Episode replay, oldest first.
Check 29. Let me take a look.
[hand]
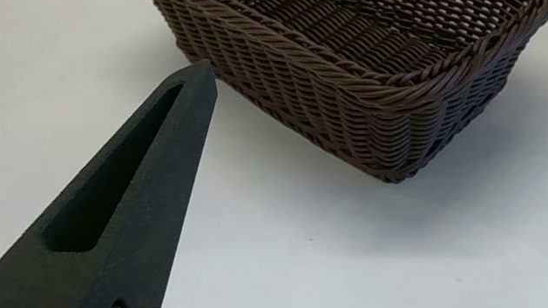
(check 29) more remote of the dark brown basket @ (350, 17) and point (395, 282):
The dark brown basket @ (350, 17).
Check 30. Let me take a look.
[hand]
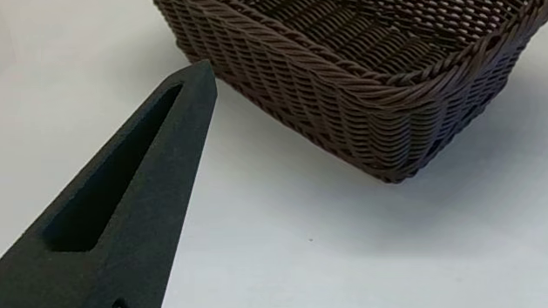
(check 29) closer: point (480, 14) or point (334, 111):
Point (334, 111).
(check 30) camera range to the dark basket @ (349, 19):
49 centimeters.
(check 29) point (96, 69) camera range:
50 centimeters.
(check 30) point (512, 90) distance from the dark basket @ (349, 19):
16 centimeters.
